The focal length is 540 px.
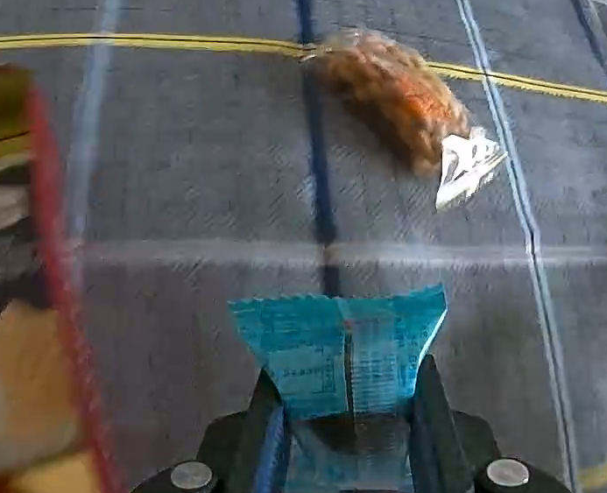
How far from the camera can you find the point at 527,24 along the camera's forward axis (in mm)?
306

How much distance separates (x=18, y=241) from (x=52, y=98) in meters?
0.08

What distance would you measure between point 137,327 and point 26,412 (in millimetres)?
53

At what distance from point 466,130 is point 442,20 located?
0.09m

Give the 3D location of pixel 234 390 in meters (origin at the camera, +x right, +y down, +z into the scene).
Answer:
(-0.025, 0.052, 0.189)

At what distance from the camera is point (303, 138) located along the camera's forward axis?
0.773 feet

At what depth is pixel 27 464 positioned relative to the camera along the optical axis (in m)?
0.15

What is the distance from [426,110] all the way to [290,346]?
0.548ft

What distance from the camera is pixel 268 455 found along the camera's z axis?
0.269ft

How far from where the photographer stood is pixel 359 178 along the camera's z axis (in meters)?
0.23

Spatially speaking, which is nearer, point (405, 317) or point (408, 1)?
point (405, 317)

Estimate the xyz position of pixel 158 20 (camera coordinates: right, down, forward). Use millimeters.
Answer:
(-74, -111, 245)

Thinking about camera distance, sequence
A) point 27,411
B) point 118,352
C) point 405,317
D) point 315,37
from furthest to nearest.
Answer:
point 315,37 > point 118,352 > point 27,411 > point 405,317

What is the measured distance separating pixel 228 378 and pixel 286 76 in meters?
0.14

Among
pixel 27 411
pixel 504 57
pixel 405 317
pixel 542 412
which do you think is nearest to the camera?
pixel 405 317

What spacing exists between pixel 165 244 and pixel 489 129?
171mm

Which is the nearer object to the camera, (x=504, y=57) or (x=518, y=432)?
(x=518, y=432)

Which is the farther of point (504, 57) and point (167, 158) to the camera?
point (504, 57)

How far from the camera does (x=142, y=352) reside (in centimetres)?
18.8

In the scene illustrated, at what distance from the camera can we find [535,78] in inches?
11.27

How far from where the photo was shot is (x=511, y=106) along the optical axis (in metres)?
0.27

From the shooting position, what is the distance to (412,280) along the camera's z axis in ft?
0.72

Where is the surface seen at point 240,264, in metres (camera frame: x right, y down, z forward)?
(-0.024, 0.007, 0.208)
